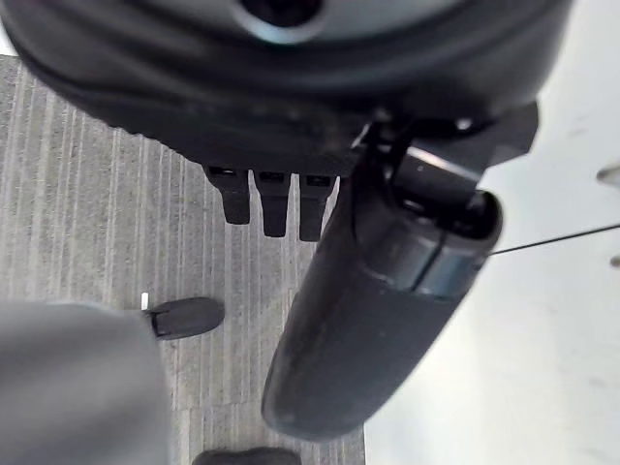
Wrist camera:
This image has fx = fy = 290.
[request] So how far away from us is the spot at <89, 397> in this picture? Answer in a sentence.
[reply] Along the camera's viewing axis, the spot at <89, 397> is 11.7 cm out.
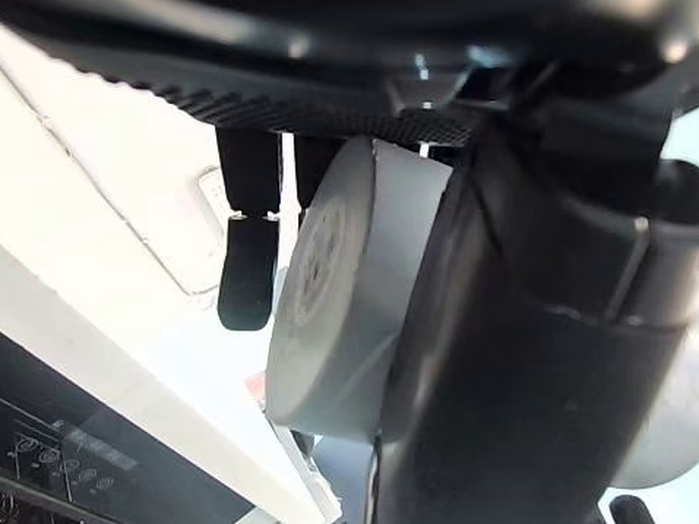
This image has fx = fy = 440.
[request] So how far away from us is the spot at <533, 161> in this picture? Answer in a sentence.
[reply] Along the camera's viewing axis, the spot at <533, 161> is 4.8 cm out.
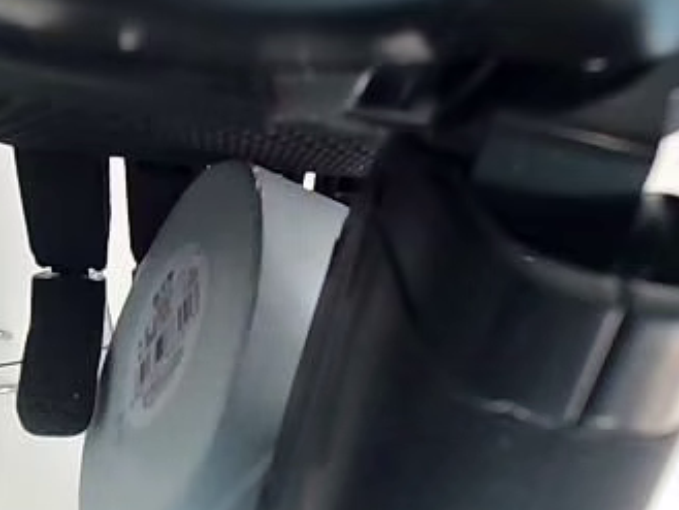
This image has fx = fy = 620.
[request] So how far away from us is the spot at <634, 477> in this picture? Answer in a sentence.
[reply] Along the camera's viewing axis, the spot at <634, 477> is 5.8 cm out.
